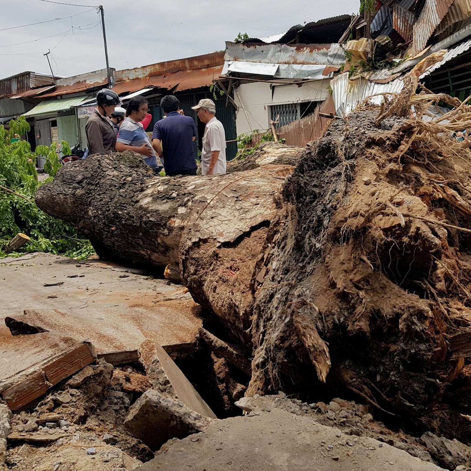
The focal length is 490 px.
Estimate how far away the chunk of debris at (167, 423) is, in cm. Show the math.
Edges: (141, 395), (202, 430)
Physical span ≈ 30.4 cm
Span in the image = sqrt((202 - 141)^2 + (430 - 395)^2) = 70 px
Distance = focal length * physical span / span in the image = 490 * 30.4 / 70 = 212.8 cm
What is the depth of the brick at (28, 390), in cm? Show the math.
Edges: (6, 403), (45, 379)
Physical span ≈ 24.4 cm
Span in the image = sqrt((45 - 6)^2 + (403 - 379)^2) = 46 px
Distance = focal length * physical span / span in the image = 490 * 24.4 / 46 = 259.9 cm
